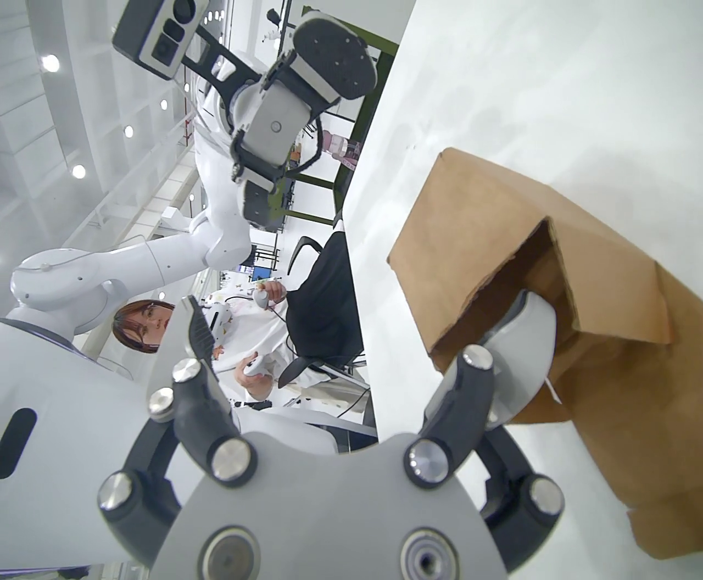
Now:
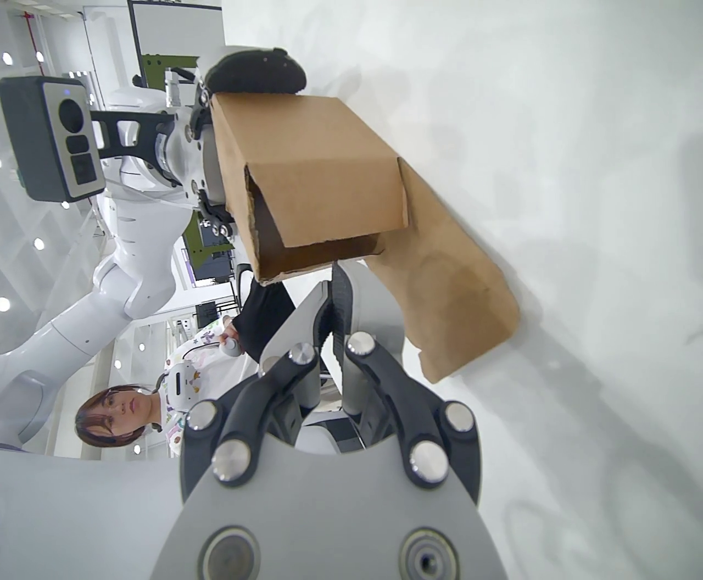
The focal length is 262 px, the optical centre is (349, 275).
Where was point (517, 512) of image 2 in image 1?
out of view
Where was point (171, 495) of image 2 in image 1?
hidden
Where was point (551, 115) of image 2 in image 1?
out of view
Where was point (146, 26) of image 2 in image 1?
out of view
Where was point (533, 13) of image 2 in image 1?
out of view
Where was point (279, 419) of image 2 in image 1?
on the gripper
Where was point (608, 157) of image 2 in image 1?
out of view
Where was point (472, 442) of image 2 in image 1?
on the gripper
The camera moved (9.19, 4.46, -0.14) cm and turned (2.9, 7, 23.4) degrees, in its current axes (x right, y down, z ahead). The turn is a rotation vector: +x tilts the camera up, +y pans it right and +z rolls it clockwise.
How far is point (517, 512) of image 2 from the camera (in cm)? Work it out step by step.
Match in image 1: out of view, so can't triangulate
Estimated depth ≈ 11.8 cm
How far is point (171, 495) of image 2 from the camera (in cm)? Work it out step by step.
Match in image 1: hidden, so can't triangulate
Estimated depth ≈ 32.0 cm
